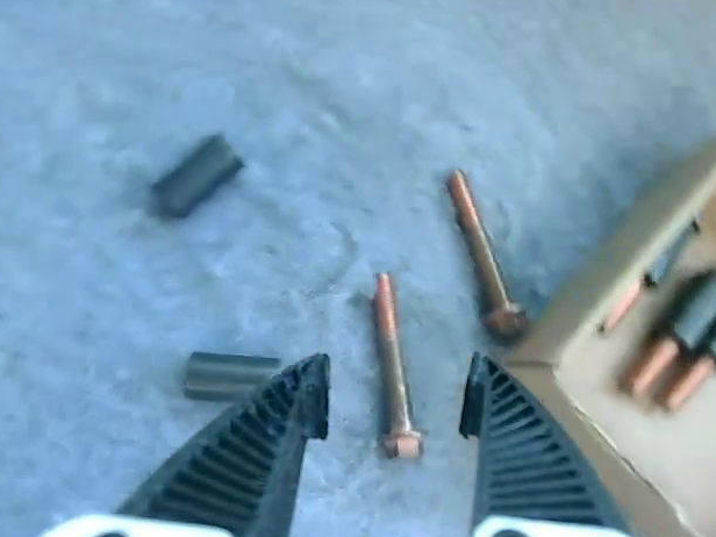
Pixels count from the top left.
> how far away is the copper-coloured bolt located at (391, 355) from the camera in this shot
8.4 inches.
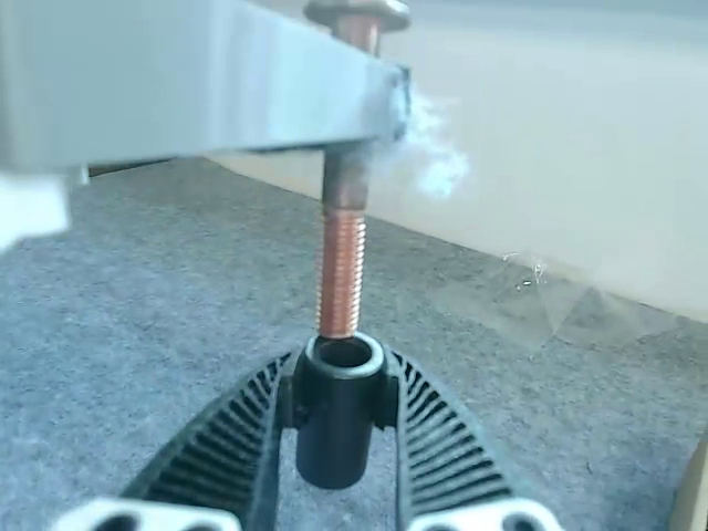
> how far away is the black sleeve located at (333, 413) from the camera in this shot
4.4 inches.
